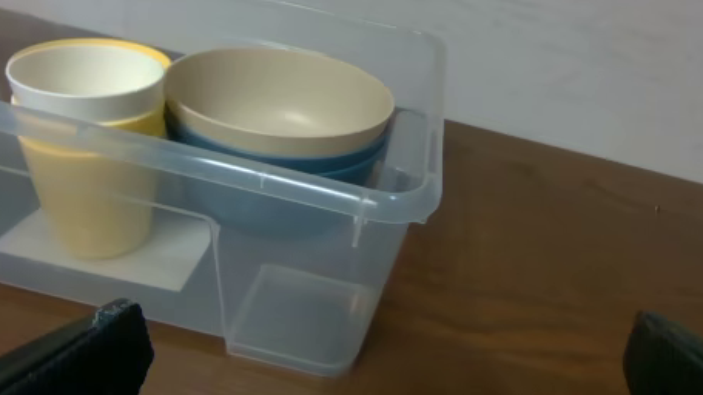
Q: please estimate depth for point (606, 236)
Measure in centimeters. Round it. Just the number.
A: 45
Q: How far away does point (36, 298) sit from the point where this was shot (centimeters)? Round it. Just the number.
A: 30
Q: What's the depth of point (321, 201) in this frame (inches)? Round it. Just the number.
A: 8
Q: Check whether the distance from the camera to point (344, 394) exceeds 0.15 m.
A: yes
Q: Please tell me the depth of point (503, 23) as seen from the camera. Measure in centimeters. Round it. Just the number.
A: 54
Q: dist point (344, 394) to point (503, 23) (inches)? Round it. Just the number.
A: 17
